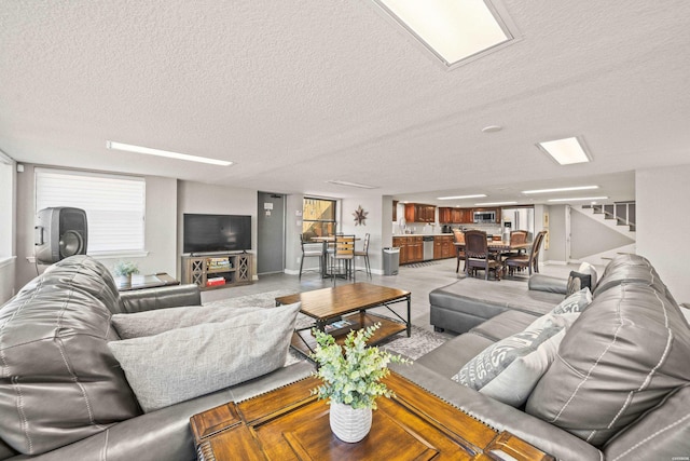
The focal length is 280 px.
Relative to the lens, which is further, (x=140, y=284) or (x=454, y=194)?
(x=454, y=194)

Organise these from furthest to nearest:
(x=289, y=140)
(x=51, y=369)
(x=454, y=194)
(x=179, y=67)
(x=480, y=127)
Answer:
(x=454, y=194), (x=289, y=140), (x=480, y=127), (x=179, y=67), (x=51, y=369)

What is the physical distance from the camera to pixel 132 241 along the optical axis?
15.8 feet

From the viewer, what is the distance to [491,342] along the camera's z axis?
1829mm

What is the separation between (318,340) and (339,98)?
167 cm

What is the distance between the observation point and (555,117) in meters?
2.15

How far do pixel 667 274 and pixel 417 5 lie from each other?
4894 mm

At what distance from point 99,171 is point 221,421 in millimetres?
5266

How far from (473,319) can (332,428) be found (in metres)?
2.39

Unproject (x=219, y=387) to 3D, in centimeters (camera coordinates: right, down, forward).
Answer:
(-44, 55, 97)

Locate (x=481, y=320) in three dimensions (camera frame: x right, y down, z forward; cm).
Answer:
(132, 87, 268)

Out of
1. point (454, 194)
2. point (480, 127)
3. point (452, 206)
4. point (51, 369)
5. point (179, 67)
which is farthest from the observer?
point (452, 206)

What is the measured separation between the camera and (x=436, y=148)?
3025 mm

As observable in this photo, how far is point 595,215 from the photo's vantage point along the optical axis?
8.96 metres

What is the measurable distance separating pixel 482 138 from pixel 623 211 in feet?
32.3

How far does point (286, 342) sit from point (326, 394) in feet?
1.20

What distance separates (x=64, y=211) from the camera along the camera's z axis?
285 cm

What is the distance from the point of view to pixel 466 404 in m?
0.96

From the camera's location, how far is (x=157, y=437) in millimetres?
785

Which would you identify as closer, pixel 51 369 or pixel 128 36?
pixel 51 369

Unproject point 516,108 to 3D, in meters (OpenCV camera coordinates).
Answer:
(1.25, -0.89, 2.02)

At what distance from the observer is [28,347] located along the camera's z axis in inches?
28.3

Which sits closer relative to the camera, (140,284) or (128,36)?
(128,36)
